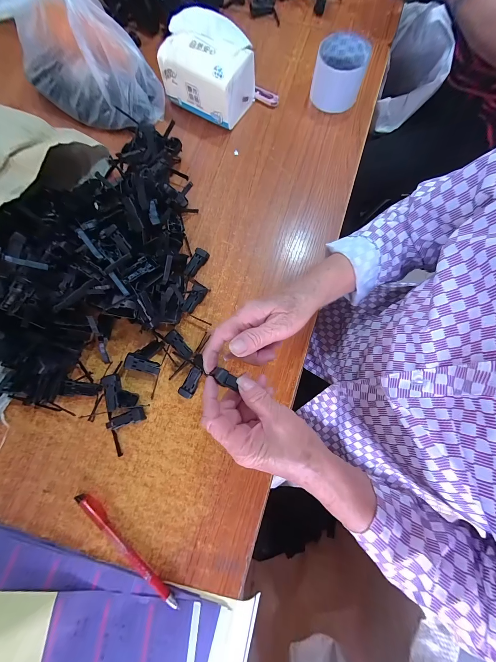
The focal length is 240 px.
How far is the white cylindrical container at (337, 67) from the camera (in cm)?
41.4
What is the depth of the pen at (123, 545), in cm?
29.9
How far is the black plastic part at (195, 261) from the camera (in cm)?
37.4
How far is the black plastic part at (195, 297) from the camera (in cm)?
36.1
